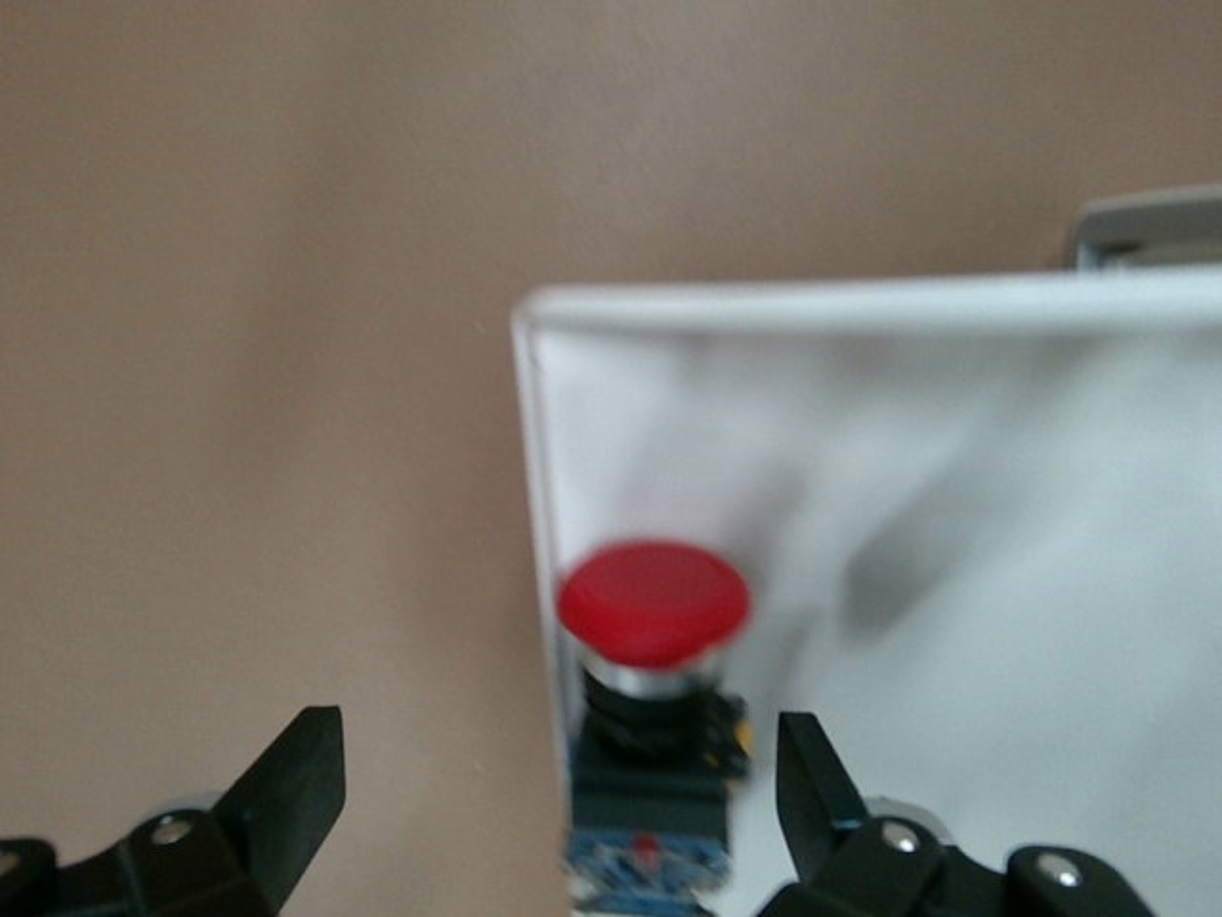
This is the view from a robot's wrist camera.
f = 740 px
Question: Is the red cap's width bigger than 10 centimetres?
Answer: nope

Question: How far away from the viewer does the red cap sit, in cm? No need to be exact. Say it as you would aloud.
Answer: eighteen centimetres

